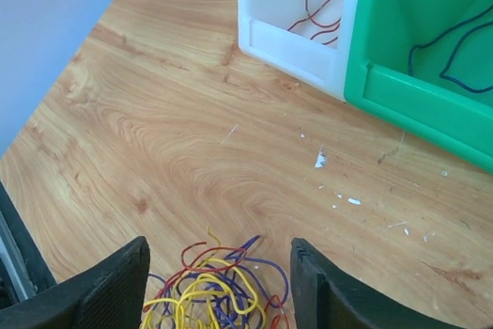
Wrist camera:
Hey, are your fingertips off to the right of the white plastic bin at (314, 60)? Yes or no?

No.

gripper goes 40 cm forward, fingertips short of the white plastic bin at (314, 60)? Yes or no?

No.

